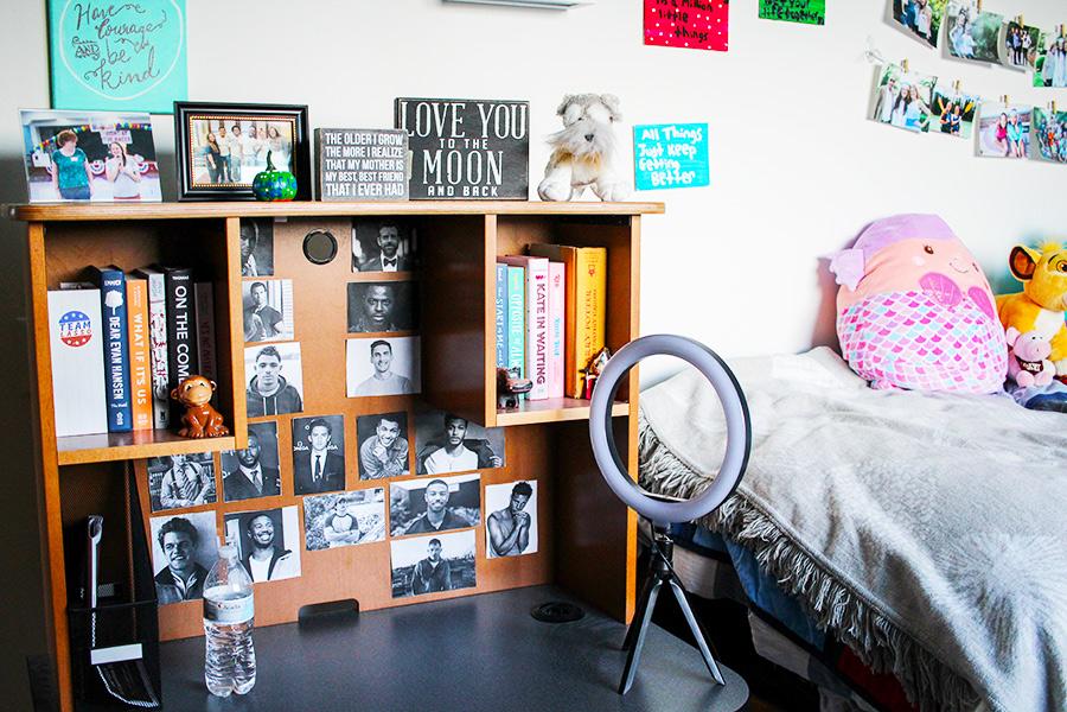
Input: I'd like the distance from the camera to the yellow book at <580, 306>.
A) 8.1 feet
B) 4.1 feet
C) 2.0 feet
D) 16.3 feet
Output: A) 8.1 feet
Input: Could a parallel gripper set to 3 feet close around the pink squishmallow plush at <918, 310>?
A) No
B) Yes
Output: B) Yes
Input: In the real world, how long is the black book at <180, 329>?
A) 0.7 feet
B) 1.3 feet
Output: A) 0.7 feet
